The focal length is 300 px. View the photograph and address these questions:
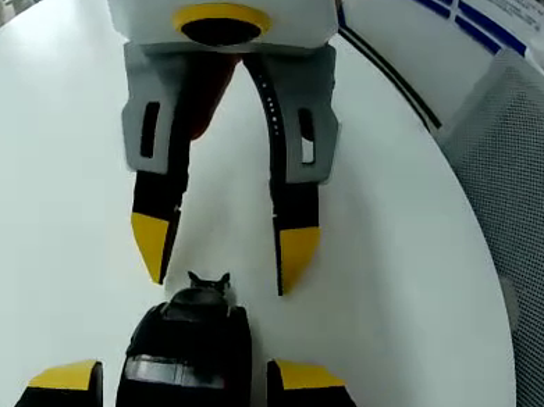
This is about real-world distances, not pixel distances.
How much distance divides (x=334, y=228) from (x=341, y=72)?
9.89 inches

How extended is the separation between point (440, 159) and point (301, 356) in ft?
0.821

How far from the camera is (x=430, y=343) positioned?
0.553 ft

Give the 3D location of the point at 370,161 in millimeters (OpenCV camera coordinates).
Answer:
(93, -38, 263)

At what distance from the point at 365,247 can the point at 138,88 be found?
177 mm

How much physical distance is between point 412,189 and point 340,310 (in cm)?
13.7

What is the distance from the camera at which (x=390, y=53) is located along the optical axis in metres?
2.058

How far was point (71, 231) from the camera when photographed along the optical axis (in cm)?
18.4

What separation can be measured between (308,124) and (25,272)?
0.709ft

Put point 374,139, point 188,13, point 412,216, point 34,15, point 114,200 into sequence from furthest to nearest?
point 34,15, point 374,139, point 412,216, point 114,200, point 188,13

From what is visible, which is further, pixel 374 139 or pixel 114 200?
pixel 374 139

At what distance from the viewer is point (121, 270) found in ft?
0.569

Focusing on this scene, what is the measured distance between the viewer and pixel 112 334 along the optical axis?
0.147m

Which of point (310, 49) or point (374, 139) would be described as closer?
point (310, 49)

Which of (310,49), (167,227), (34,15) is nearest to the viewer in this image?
(310,49)

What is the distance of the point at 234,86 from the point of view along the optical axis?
315 mm

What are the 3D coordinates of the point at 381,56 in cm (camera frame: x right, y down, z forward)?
(100.2, -122.9, 217.9)

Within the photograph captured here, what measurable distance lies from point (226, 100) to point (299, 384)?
0.277 m

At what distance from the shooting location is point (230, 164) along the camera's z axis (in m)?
0.240

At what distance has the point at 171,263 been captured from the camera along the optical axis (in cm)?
18.2

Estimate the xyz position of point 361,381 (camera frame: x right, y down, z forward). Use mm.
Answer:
(61, 104, 151)

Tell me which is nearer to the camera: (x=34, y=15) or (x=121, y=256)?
(x=121, y=256)

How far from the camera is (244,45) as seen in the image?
0.358ft
